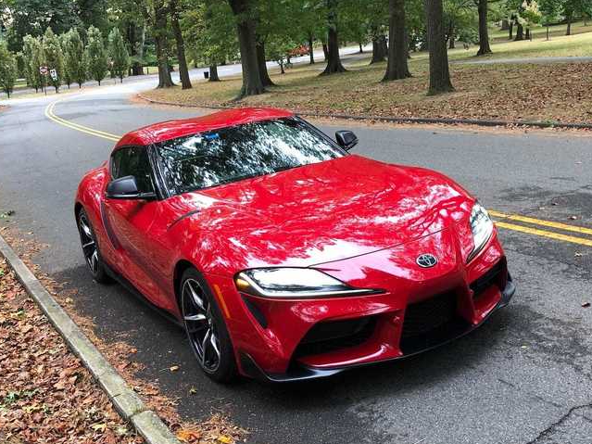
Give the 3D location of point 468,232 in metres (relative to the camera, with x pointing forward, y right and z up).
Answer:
(3.84, 1.04, -0.06)

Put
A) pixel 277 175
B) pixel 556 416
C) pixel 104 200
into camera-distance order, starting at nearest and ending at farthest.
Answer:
1. pixel 556 416
2. pixel 277 175
3. pixel 104 200

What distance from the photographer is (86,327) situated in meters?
5.40

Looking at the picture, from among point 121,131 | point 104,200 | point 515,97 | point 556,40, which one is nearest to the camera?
point 104,200

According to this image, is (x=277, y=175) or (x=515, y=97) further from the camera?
(x=515, y=97)

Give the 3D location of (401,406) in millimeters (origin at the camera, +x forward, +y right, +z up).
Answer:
(3457, 572, -999)

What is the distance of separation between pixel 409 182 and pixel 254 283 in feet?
4.98

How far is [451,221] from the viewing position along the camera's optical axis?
385 centimetres

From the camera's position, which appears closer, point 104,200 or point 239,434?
point 239,434

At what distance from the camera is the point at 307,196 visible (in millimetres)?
4266

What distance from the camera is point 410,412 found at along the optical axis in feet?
11.1

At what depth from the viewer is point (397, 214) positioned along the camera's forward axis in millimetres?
3871

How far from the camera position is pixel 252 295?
3440 mm

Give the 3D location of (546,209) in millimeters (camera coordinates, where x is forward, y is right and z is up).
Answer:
(6776, 2654, 128)

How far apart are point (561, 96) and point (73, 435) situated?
1454 centimetres

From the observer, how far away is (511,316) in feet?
14.2

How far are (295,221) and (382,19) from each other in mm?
30577

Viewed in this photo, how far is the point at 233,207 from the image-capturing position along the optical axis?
168 inches

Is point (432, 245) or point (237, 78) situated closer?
point (432, 245)

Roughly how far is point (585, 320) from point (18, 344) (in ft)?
14.1

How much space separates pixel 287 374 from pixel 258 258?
2.14 ft

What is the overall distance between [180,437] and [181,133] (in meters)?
2.64

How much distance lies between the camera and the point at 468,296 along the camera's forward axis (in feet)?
11.8
